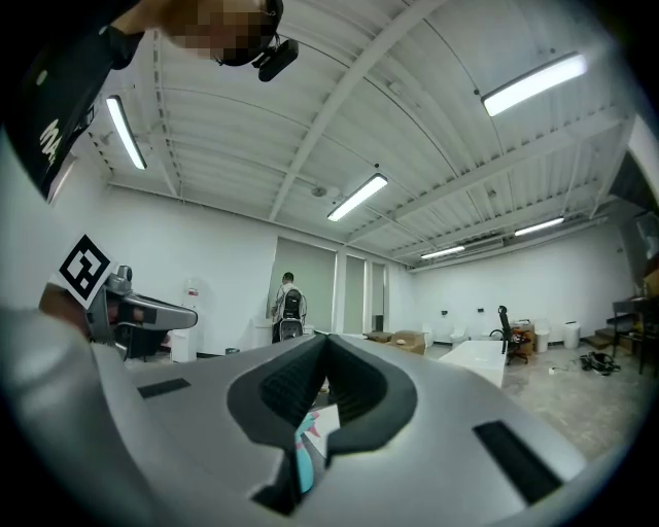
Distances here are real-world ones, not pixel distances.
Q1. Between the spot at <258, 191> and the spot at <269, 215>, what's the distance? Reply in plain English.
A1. The real-world distance between the spot at <258, 191> and the spot at <269, 215> is approximately 0.59 m.

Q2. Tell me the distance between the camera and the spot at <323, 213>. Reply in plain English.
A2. The distance between the lens and the spot at <323, 213> is 2.94 m.

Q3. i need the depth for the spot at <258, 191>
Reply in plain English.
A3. The spot at <258, 191> appears at a camera distance of 2.36 m.

